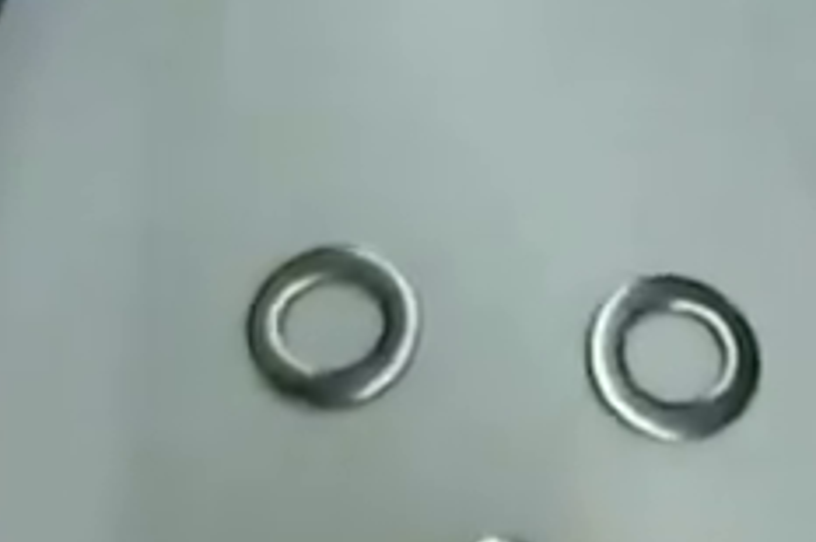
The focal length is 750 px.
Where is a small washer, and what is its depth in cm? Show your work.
Pixel: (327, 267)
Endpoints: (246, 326), (418, 326)
Size in pixels = 418 - 246 = 172 px
Physical size: about 3.6 cm
Depth = focal length * physical size / size in pixels = 750 * 3.6 / 172 = 15.7 cm
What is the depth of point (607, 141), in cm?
17.4
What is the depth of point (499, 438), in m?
0.14
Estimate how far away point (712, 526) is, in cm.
12.8
